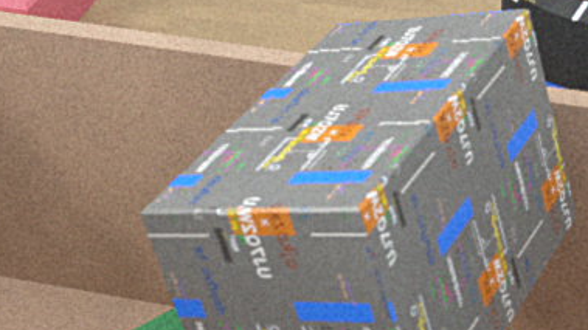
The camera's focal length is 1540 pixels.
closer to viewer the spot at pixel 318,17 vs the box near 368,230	The box near 368,230.
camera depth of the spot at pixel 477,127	17in.
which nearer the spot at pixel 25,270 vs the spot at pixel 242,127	The spot at pixel 242,127.
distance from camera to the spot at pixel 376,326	16in.
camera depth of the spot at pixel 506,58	18in.
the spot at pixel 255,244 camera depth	16in.
